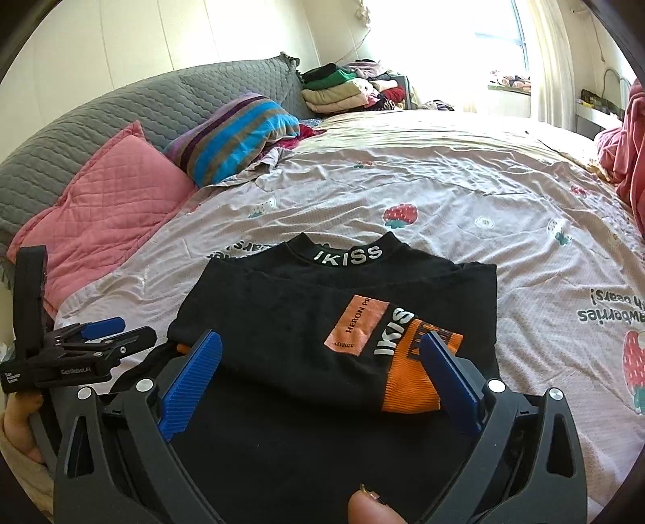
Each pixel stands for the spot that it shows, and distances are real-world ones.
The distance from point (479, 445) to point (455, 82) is 2869 mm.
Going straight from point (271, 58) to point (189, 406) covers 2106 mm.
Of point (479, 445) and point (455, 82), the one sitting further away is point (455, 82).
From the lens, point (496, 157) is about 478 mm away.
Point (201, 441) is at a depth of 158 mm.
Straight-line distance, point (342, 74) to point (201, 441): 2023 mm.
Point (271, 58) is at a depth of 1370 mm.
